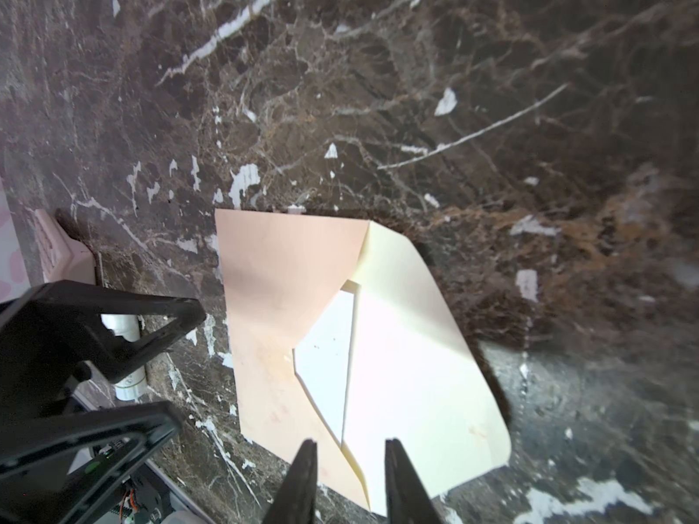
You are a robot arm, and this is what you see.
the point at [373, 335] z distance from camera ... 0.144 metres
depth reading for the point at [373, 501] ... 0.171 metres
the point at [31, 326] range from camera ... 0.148 metres
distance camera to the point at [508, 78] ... 0.096 metres
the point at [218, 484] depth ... 0.271 metres
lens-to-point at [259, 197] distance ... 0.164 metres
